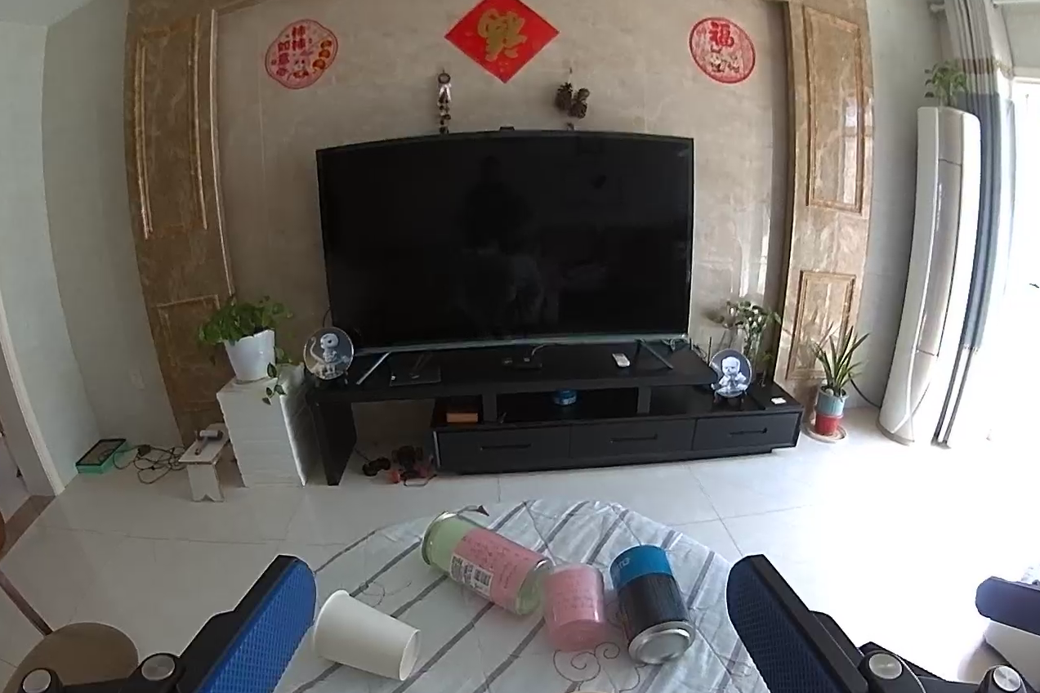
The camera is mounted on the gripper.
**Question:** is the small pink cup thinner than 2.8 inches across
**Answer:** yes

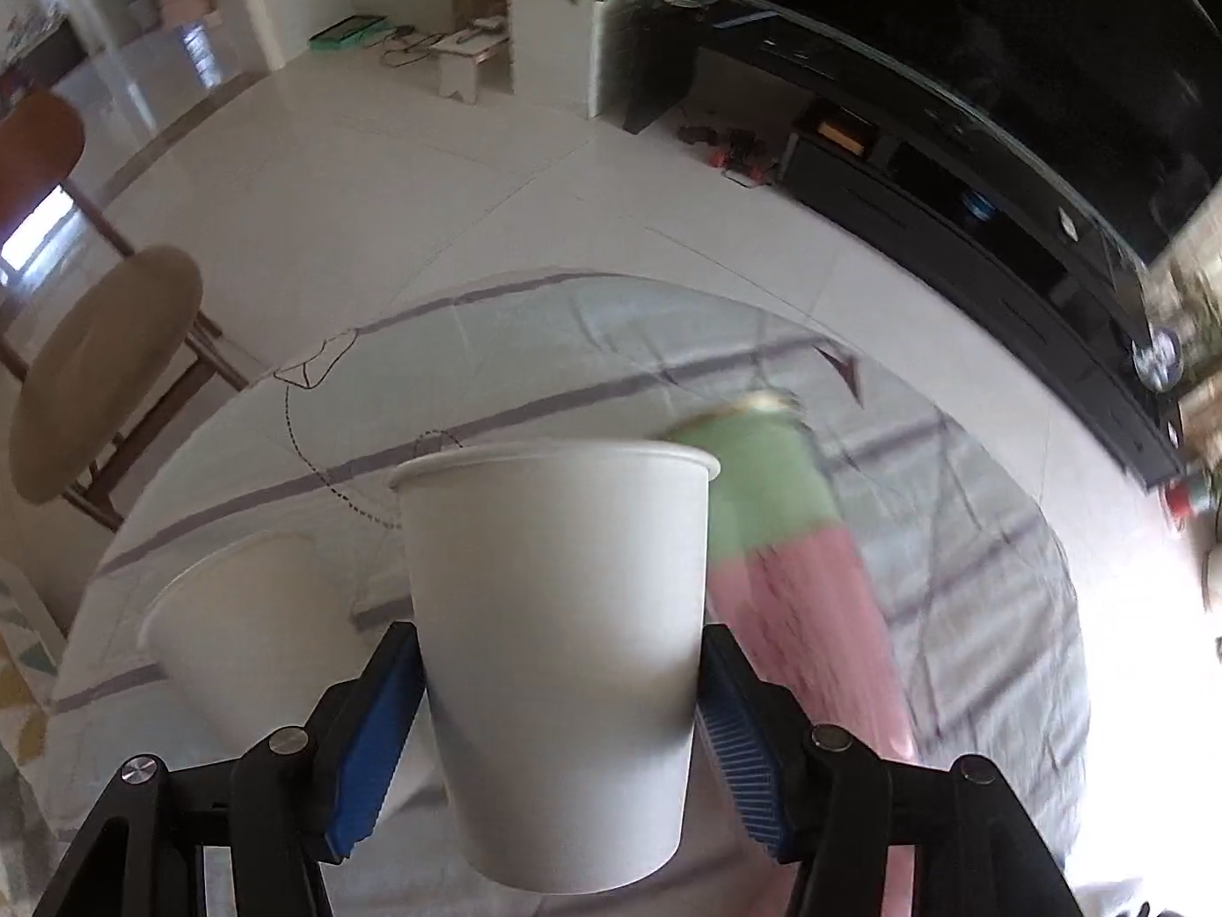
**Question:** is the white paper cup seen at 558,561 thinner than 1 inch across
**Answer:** no

